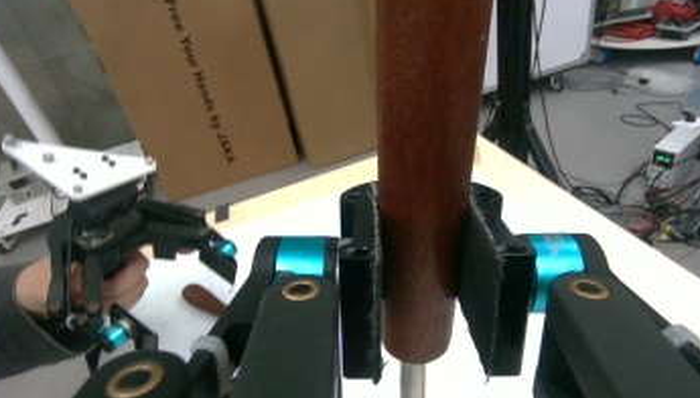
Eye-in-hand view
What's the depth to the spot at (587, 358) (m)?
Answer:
around 0.06 meters
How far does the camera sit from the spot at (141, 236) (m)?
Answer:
around 0.36 meters
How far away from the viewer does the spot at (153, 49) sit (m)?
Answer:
around 1.74 meters
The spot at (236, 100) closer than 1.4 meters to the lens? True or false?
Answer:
false
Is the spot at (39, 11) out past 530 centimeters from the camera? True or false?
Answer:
false
